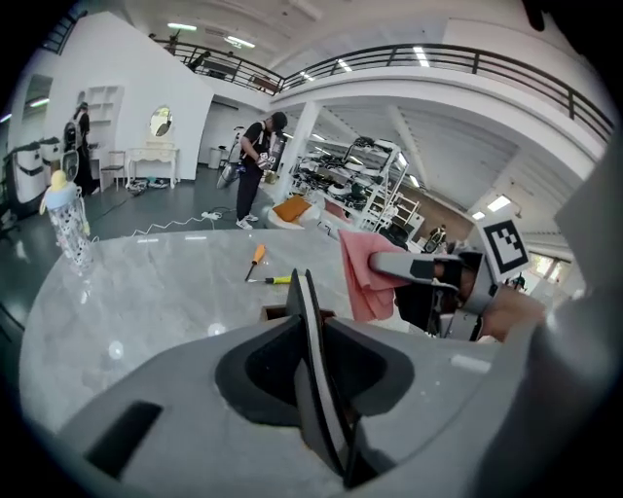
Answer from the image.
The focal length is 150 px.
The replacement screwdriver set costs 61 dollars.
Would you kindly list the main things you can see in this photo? I can see a table with two screwdrivers, a clear bottle and a pink cloth held by a gripper, with a person, a vanity table with a mirror, and racks of equipment in the background.
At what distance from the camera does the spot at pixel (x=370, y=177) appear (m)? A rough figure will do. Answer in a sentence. Measured from the camera, the spot at pixel (x=370, y=177) is 1.8 m away.
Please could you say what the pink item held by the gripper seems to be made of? Soft fabric
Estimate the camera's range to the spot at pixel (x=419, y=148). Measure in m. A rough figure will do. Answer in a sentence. The spot at pixel (x=419, y=148) is at a depth of 2.7 m.
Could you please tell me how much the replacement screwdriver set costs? 61 dollars
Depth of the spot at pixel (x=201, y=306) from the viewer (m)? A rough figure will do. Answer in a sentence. The spot at pixel (x=201, y=306) lies at roughly 0.3 m from the camera.
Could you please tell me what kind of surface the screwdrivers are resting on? A shiny grey tabletop
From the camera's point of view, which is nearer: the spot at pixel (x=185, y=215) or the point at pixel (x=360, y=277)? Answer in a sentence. In this photo, of the spot at pixel (x=185, y=215) and the point at pixel (x=360, y=277), the one closer to the camera is the point at pixel (x=360, y=277).
